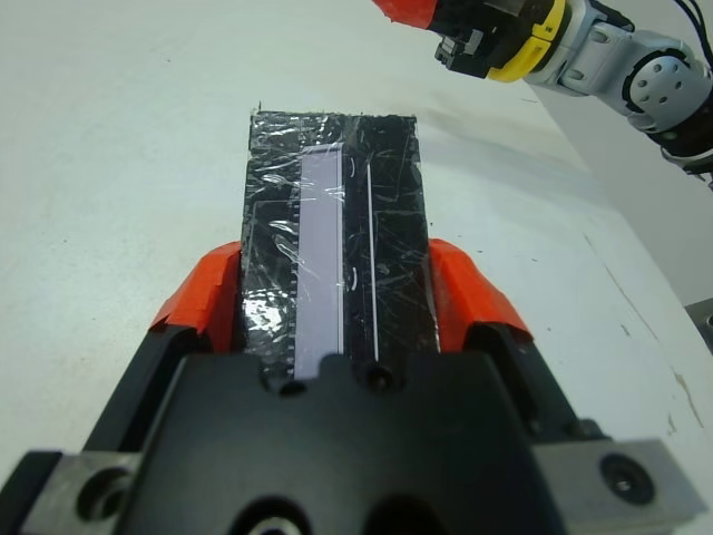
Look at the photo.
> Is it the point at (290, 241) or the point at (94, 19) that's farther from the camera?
The point at (94, 19)
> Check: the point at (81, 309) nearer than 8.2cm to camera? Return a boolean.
False
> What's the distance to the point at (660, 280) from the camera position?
22.5cm
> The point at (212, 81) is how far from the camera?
23.6cm
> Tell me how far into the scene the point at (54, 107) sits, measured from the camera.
17.7cm
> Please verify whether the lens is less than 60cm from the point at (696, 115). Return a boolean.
True
